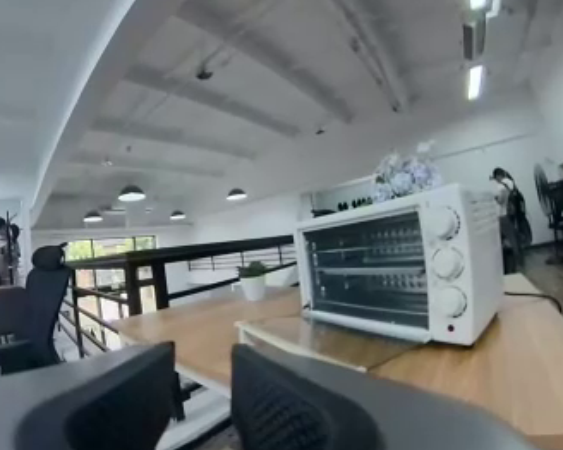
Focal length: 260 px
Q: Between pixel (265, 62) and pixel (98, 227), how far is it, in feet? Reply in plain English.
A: Roughly 17.4 feet.
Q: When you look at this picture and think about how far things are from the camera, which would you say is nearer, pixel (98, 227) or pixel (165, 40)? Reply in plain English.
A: That would be pixel (165, 40).
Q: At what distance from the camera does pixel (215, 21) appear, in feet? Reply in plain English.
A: Roughly 8.6 feet.
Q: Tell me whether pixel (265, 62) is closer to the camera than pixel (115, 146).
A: yep
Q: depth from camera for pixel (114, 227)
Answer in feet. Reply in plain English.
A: Maybe 18.3 feet.
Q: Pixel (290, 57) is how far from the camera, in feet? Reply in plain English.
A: Around 12.2 feet.
